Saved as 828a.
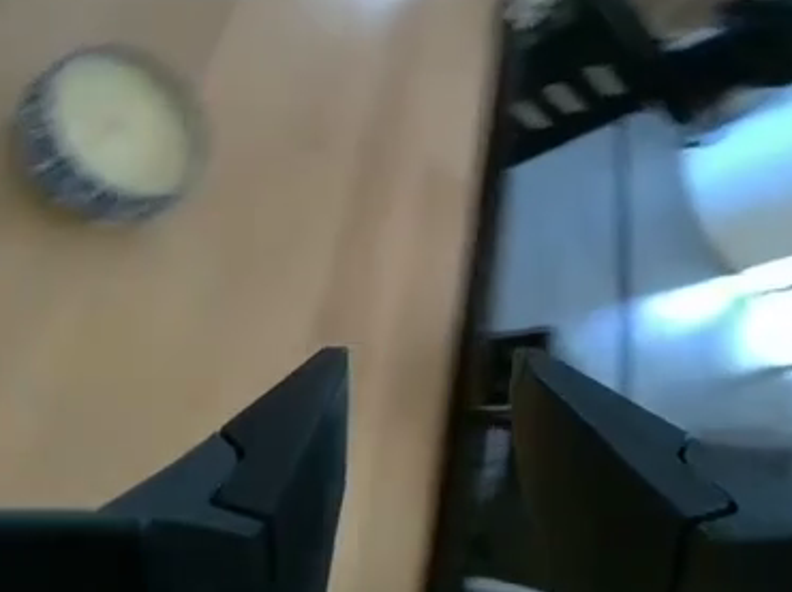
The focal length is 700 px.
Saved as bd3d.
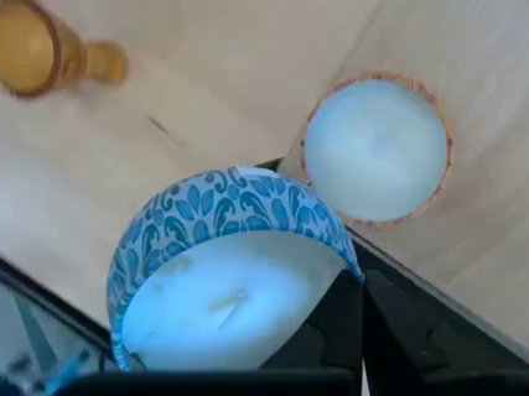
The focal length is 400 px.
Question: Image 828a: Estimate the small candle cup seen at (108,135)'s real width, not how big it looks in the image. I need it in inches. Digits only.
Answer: 2.4

